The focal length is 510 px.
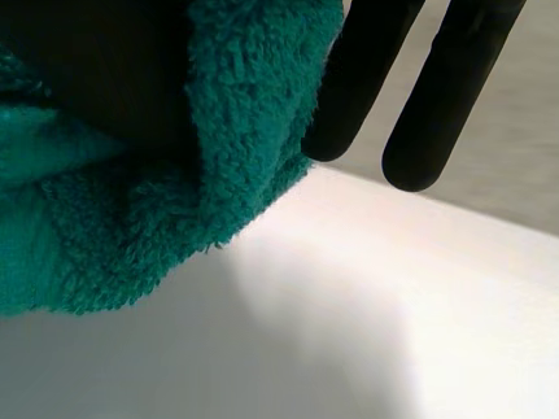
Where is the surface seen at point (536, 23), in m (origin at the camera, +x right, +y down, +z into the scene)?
(0.243, -0.176, 0.481)

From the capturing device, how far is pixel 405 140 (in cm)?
13.2

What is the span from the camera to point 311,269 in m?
0.294

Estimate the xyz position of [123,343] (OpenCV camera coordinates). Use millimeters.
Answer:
(-58, 49, 190)

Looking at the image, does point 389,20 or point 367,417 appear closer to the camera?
point 389,20

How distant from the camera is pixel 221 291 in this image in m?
0.245

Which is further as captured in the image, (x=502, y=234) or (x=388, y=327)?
(x=502, y=234)

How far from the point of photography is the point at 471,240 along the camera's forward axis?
1.439 feet

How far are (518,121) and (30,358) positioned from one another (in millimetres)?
487

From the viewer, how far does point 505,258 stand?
16.46 inches

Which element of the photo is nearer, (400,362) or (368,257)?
(400,362)

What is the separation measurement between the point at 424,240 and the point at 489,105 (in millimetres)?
194

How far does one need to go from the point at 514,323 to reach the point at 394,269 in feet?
0.237

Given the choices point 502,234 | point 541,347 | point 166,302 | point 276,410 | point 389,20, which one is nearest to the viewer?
point 389,20

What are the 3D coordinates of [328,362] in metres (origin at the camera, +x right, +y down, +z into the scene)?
(0.020, 0.062, 0.214)

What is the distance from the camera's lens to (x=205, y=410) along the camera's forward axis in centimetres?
17.1

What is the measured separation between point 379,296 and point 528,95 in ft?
1.080

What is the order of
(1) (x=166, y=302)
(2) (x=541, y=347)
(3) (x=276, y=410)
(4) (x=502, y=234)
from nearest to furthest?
1. (3) (x=276, y=410)
2. (1) (x=166, y=302)
3. (2) (x=541, y=347)
4. (4) (x=502, y=234)

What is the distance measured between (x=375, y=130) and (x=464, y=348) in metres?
0.316

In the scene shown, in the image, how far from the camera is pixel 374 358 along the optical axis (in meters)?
0.227

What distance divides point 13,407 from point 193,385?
0.057 m

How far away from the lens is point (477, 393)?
0.224m

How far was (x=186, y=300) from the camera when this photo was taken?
229mm
